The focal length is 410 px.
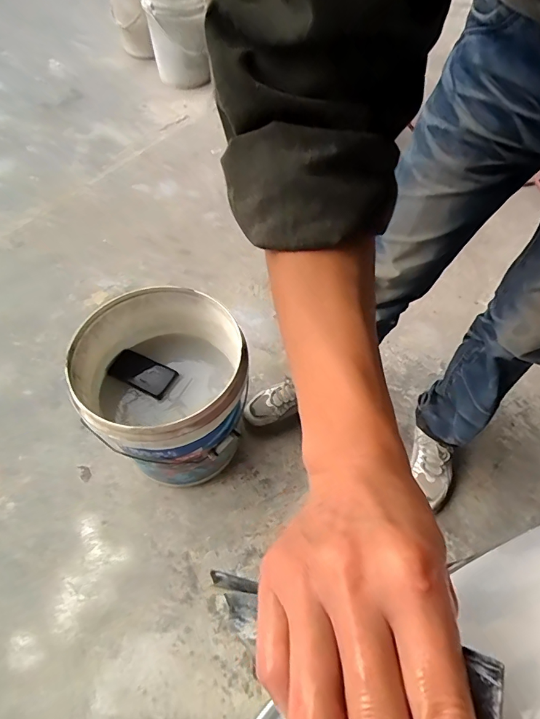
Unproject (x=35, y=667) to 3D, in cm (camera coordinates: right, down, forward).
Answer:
(-41.4, 54.5, 73.0)

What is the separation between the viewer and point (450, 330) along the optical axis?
1.248 m

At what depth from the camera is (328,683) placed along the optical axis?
0.141 m

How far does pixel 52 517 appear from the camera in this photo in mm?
885

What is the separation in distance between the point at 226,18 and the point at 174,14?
65.40 inches

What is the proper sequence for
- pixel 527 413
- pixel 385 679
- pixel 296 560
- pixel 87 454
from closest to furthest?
pixel 385 679
pixel 296 560
pixel 87 454
pixel 527 413

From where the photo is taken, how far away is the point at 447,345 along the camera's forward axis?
1252mm

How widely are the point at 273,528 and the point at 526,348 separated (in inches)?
22.98

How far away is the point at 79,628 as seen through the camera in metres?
0.767

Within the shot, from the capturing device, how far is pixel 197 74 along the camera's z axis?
1.797 m

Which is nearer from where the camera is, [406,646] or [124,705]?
[406,646]

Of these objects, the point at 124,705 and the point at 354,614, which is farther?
the point at 124,705

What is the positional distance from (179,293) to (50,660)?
70.2cm

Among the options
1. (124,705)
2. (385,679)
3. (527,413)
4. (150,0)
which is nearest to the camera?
(385,679)

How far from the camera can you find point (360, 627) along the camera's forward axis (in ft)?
0.472

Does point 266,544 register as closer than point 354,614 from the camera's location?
No

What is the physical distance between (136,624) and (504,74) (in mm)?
1007

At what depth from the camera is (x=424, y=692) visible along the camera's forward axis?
0.130 meters

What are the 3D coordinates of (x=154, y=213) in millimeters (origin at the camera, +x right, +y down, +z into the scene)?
(-394, -496, 1402)

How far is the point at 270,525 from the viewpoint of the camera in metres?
0.871

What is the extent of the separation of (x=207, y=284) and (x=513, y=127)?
0.945 m

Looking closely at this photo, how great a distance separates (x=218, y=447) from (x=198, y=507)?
191mm

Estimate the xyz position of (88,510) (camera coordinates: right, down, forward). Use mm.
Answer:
(-393, 326, 891)
